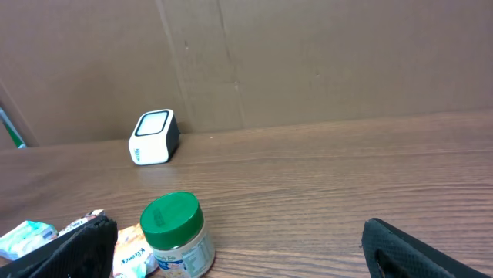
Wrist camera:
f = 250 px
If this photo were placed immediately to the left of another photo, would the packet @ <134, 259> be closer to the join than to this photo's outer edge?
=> no
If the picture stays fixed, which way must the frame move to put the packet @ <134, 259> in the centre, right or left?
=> left
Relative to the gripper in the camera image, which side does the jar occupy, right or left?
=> left
